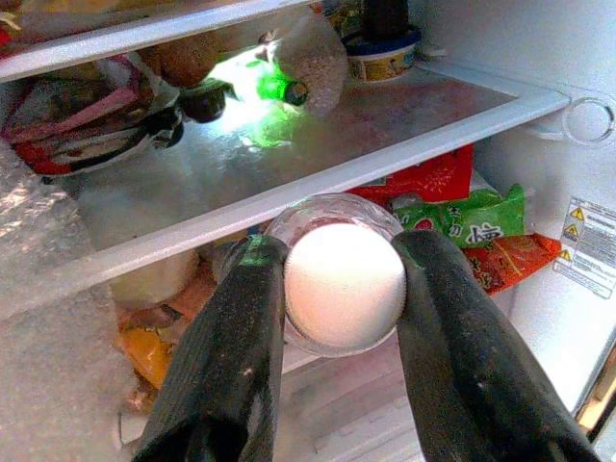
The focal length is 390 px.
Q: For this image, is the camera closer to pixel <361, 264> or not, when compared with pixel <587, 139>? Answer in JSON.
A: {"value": true}
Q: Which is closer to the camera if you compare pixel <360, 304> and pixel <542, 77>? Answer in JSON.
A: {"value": "pixel <360, 304>"}
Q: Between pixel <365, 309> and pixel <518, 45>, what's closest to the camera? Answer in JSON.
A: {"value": "pixel <365, 309>"}
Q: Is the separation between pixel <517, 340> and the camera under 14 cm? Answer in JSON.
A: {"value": true}
